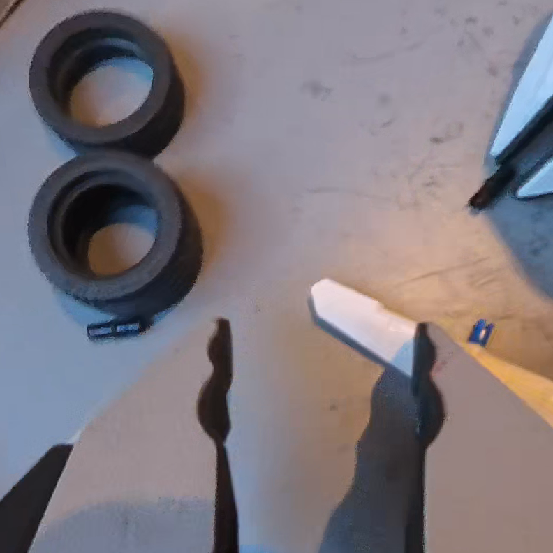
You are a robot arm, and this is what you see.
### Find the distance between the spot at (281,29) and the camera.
The spot at (281,29) appears at a camera distance of 0.197m.

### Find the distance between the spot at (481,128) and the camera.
The spot at (481,128) appears at a camera distance of 0.181m.

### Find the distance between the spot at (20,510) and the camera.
The spot at (20,510) appears at a camera distance of 0.079m.

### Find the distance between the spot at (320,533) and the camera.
The spot at (320,533) appears at a camera distance of 0.151m.

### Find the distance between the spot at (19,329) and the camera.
The spot at (19,329) appears at a camera distance of 0.177m.

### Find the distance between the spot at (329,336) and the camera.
The spot at (329,336) appears at a camera distance of 0.167m.

